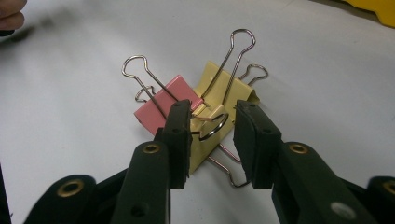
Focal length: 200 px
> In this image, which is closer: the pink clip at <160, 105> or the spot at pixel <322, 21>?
The pink clip at <160, 105>.
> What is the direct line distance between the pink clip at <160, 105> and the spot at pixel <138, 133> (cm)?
2.9 cm.
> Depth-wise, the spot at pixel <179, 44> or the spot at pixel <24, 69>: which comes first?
The spot at pixel <179, 44>.
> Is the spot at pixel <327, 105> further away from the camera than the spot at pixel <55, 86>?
No.
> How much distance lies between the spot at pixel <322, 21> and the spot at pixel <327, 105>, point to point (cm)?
9.0 cm.
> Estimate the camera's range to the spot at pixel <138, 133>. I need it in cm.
14.7 cm.
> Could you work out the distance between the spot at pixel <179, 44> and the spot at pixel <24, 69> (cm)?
18.0 cm.
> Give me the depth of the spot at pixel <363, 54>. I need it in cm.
14.7 cm.
